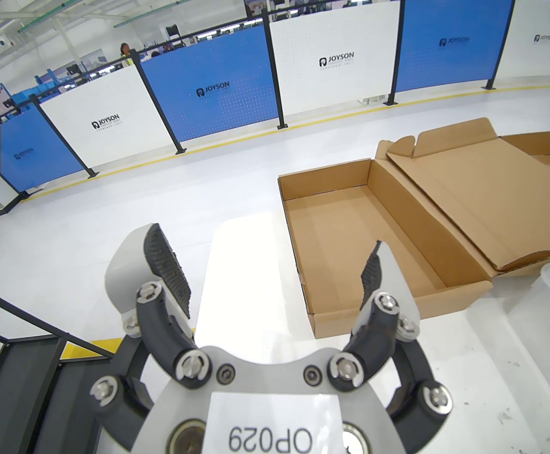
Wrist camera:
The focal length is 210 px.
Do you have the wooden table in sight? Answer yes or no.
No
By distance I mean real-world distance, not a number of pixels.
Next, the distance between the point at (346, 47) and the point at (481, 89).
2.08 metres
Camera-wise, the point at (405, 351) or the white table at (249, 296), which is closer?
The point at (405, 351)
